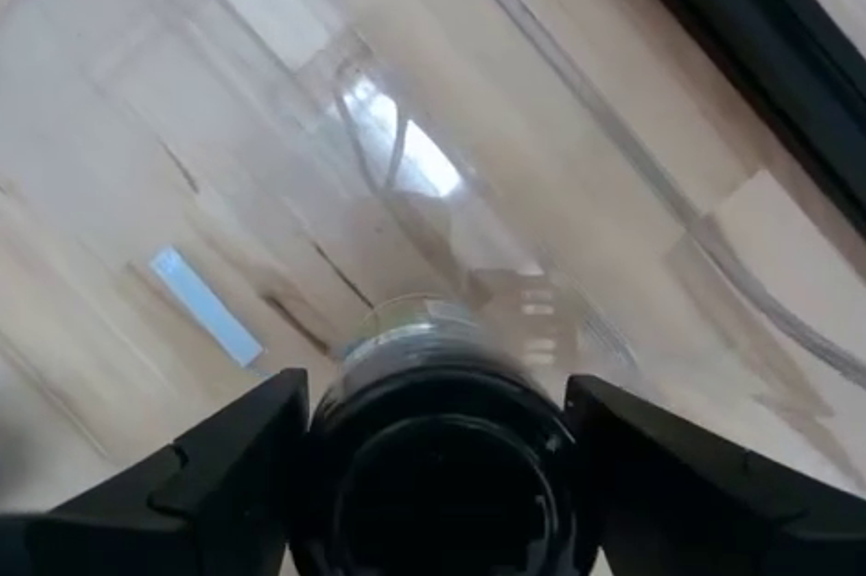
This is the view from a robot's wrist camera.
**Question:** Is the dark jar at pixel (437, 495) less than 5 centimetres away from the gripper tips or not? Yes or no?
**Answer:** Yes.

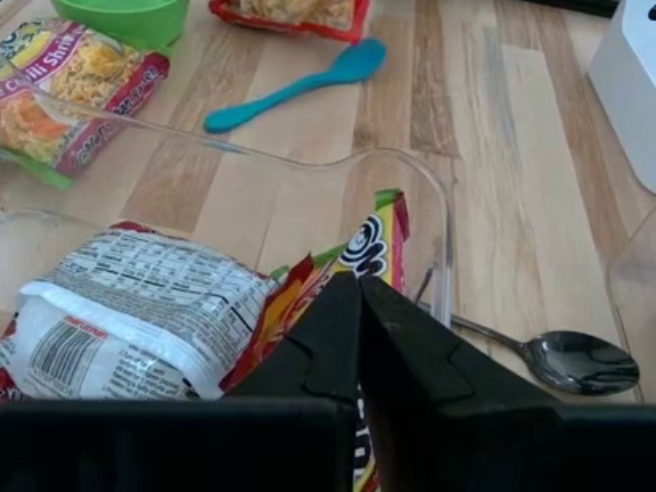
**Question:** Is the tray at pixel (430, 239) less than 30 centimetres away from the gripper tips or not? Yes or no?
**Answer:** Yes.

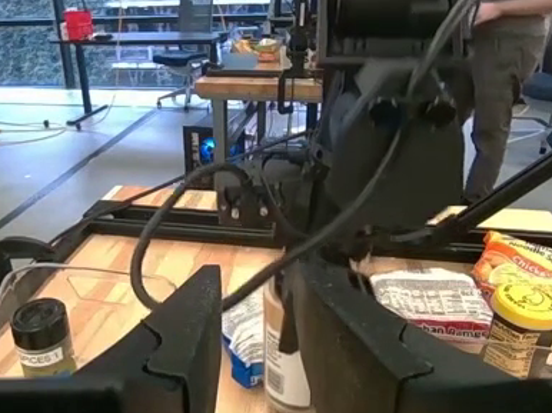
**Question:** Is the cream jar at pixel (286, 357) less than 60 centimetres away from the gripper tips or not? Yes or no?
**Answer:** Yes.

